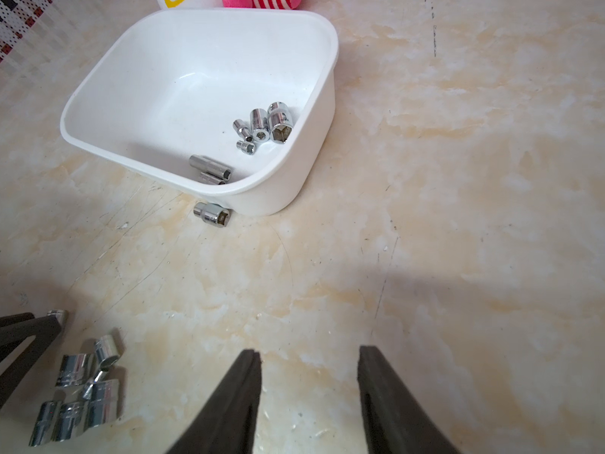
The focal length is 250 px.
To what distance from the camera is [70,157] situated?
0.326 m

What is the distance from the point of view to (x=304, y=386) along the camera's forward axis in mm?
170

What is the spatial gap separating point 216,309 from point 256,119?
166 millimetres

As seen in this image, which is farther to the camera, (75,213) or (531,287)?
(75,213)

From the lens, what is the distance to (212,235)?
23.1 cm

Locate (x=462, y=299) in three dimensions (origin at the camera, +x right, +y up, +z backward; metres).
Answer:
(0.105, -0.044, -0.167)

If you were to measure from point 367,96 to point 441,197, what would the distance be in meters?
0.120

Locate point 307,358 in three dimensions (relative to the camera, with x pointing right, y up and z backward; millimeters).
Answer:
(3, -84, -175)

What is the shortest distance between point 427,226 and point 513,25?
0.215m

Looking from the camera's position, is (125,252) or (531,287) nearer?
(531,287)

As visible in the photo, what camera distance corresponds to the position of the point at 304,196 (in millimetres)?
223

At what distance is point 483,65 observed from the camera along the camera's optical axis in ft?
0.751

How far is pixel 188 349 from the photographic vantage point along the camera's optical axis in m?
0.198

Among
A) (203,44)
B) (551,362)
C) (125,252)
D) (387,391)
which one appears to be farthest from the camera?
(203,44)

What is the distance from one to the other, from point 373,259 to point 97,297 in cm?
24.9

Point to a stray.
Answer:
(212, 213)

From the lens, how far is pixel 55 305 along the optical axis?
244 millimetres

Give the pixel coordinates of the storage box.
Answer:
(327,102)

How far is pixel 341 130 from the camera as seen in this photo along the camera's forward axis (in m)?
0.239
